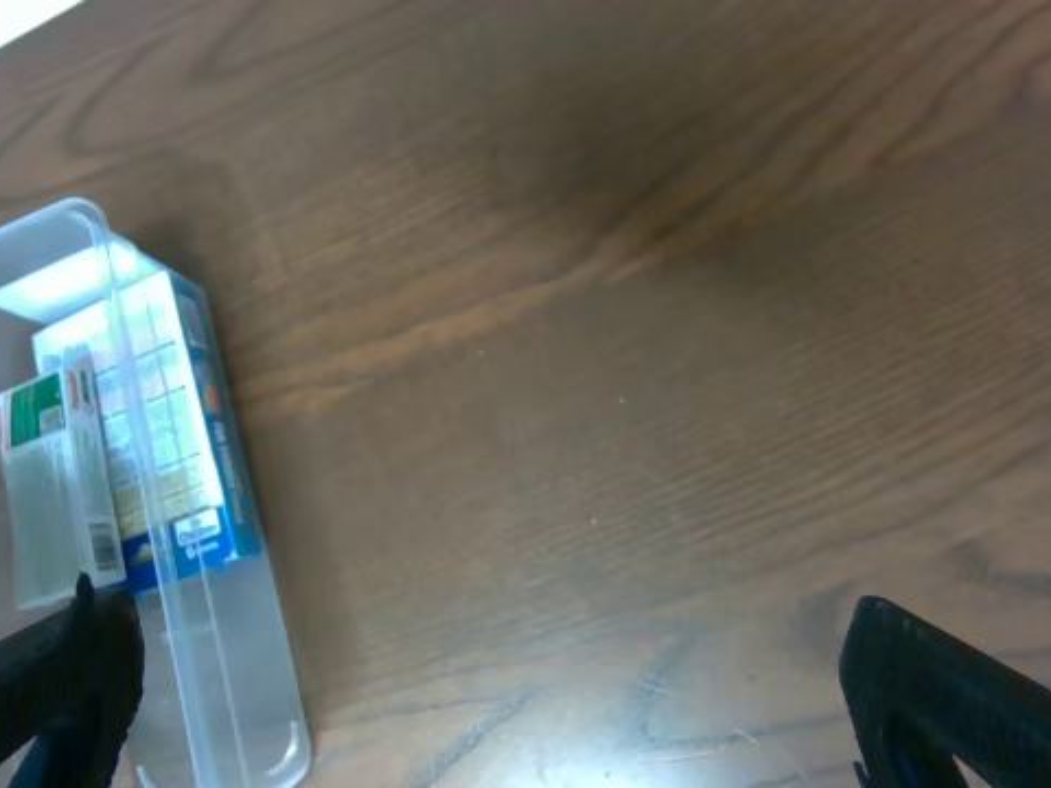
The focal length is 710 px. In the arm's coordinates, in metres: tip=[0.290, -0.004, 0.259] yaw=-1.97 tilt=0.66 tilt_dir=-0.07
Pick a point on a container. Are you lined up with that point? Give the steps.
Container: pixel (217, 734)
Spot straight below the gripper: (625, 564)
Gap right in the picture ≈ -0.191 m
Gap up in the picture ≈ -0.082 m
Picture right, in the arm's axes = (cos(yaw), sin(yaw)) = (cos(-1.97), sin(-1.97)) = (-0.389, -0.921)
Picture up, in the arm's axes = (-sin(yaw), cos(yaw)) = (0.921, -0.389)
Move = gap right · picture right + gap up · picture up = -0.191 · (-0.389, -0.921) + (-0.082) · (0.921, -0.389) = (-0.001, 0.208) m
New position = tip + move = (0.290, -0.004) + (-0.001, 0.208) = (0.289, 0.204) m
Distance to move = √((-0.001)² + 0.208²) = 0.208 m
Lined up (within 0.02 m)? 0.208 ≥ 0.02, so no
